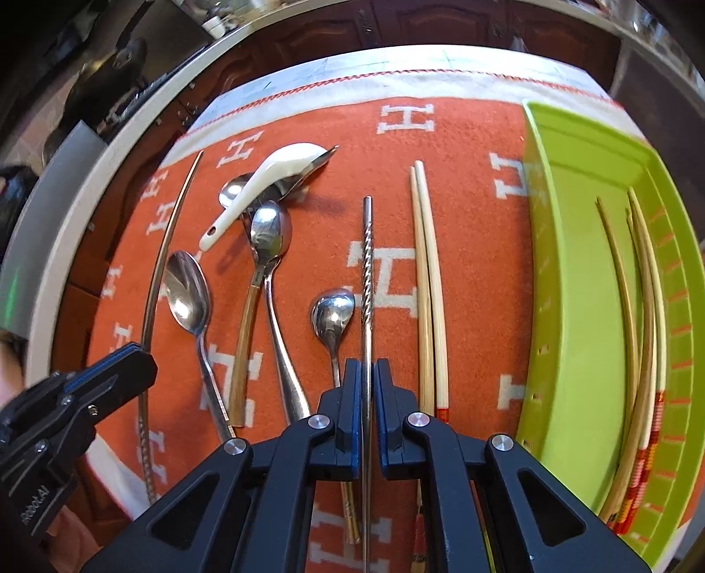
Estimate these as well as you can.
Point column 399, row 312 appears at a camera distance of 0.138 m.
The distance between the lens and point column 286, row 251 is 0.168 m.
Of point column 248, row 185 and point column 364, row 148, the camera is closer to point column 248, row 185.
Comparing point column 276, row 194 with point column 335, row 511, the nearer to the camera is point column 335, row 511.
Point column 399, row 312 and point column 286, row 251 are 0.084 m apart.
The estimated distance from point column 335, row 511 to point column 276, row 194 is 0.199 m.
